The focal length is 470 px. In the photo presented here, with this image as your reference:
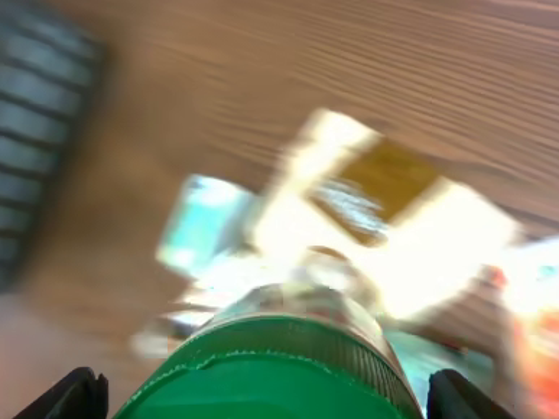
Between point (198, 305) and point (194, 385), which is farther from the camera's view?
point (198, 305)

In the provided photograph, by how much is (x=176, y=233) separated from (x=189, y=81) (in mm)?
173

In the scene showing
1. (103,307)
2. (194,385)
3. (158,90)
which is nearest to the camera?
(194,385)

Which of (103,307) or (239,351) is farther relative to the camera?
(103,307)

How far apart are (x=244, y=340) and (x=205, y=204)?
271 millimetres

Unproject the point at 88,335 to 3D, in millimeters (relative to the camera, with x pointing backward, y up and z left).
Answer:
(-452, -124, 186)

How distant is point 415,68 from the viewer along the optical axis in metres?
0.309

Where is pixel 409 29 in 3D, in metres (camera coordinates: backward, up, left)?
(-0.320, 0.122, -0.088)

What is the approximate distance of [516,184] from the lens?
251 millimetres

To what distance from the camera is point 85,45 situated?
1.750 ft

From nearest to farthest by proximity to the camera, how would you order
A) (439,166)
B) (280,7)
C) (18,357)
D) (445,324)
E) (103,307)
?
(445,324), (439,166), (280,7), (103,307), (18,357)

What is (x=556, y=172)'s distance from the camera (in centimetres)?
24.1

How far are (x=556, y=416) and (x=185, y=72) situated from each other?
411 millimetres

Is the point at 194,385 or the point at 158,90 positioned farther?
the point at 158,90

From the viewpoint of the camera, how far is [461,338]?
0.806 ft

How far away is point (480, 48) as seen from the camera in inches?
11.23

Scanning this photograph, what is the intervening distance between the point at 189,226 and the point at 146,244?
0.099 meters

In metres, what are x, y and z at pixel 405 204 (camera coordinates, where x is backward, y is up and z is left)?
(-0.266, 0.003, -0.071)

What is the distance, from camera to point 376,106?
0.319 meters

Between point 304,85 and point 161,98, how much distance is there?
0.184m

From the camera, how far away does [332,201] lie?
286 mm

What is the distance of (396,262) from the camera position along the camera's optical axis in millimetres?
253

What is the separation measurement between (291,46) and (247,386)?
352mm
